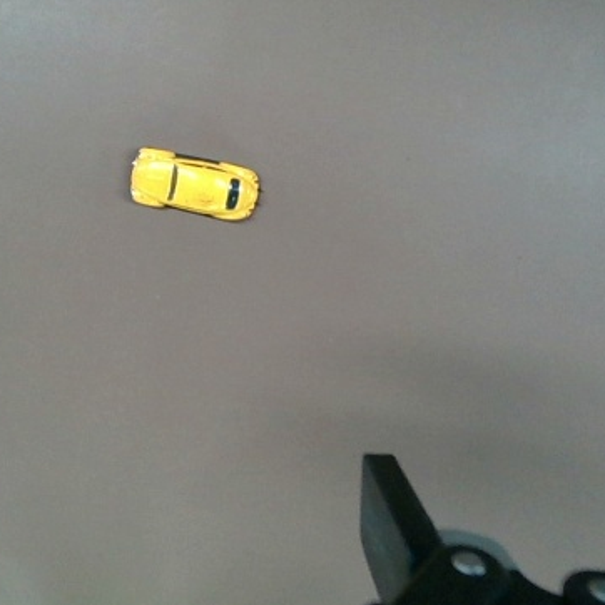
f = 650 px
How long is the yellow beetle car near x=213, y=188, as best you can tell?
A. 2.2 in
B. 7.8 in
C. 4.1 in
C. 4.1 in
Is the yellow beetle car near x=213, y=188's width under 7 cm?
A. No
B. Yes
B. Yes
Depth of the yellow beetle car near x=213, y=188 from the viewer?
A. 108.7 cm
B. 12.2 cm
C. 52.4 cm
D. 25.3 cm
C. 52.4 cm
